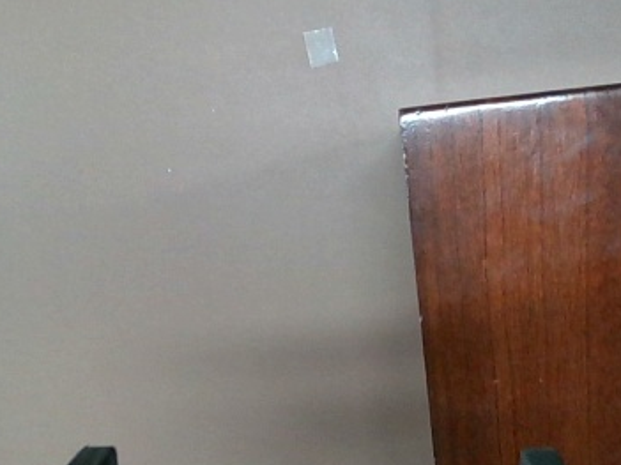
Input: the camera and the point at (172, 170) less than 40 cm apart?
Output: No.
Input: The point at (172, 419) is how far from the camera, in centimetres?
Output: Around 60.9 cm.
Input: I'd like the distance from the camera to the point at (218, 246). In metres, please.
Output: Around 0.590 m.
